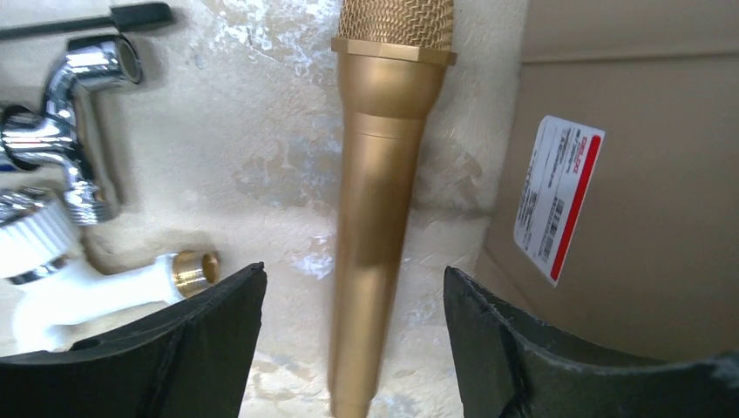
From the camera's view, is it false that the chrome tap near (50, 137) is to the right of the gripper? Yes
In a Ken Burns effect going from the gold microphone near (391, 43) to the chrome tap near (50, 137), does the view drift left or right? Left
